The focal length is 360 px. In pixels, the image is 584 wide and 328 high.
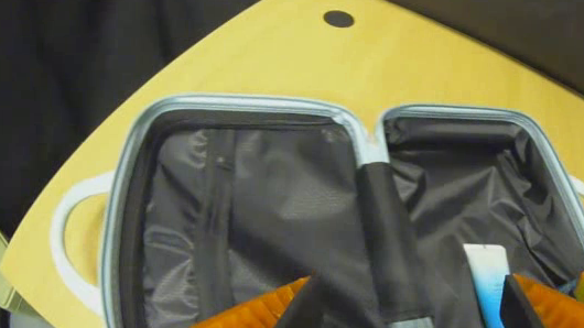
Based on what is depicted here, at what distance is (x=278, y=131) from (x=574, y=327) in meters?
0.306

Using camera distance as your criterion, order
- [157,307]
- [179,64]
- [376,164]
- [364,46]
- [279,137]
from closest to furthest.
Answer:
[157,307], [376,164], [279,137], [179,64], [364,46]

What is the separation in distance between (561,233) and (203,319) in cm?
37.1

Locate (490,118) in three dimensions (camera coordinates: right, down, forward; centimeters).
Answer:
(23.1, -6.1, 36.3)

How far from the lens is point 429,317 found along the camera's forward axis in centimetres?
22.4

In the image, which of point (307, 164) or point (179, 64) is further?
point (179, 64)

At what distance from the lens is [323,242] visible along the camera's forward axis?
0.928 ft

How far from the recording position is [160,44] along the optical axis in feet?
2.773

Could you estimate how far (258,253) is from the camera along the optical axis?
27.3cm

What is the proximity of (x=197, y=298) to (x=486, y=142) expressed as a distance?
1.211ft

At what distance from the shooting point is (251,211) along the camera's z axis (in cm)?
30.0

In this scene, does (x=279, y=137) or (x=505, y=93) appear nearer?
(x=279, y=137)

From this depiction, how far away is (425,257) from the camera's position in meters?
0.314

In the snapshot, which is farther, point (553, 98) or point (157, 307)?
point (553, 98)

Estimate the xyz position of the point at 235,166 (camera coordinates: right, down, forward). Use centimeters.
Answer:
(-5.4, 0.3, 32.8)

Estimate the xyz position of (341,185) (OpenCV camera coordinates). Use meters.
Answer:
(0.043, 0.022, 0.313)

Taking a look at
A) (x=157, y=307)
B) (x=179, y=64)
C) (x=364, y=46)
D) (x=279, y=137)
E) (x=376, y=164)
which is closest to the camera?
(x=157, y=307)

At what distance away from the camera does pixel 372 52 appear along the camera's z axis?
51.8 centimetres

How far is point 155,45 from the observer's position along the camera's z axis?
839 mm

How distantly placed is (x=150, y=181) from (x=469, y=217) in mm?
326

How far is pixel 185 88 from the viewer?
0.431 metres

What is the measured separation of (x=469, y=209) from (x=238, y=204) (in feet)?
0.800

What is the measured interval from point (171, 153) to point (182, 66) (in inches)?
7.41
